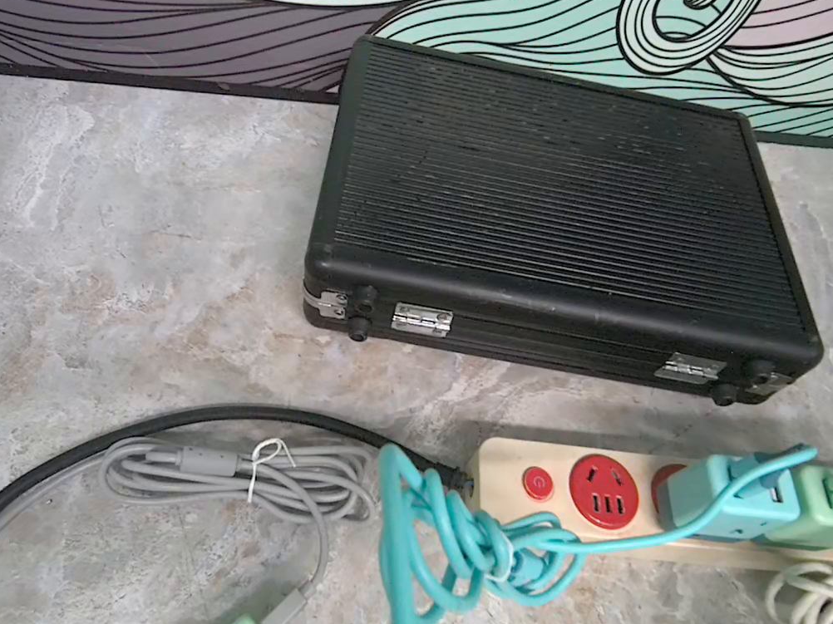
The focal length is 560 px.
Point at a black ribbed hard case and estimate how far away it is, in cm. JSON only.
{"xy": [549, 219], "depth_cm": 33.1}
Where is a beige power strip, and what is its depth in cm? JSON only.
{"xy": [526, 479], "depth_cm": 28.5}
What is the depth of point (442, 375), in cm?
34.4
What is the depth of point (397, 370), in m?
0.341
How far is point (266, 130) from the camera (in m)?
0.424
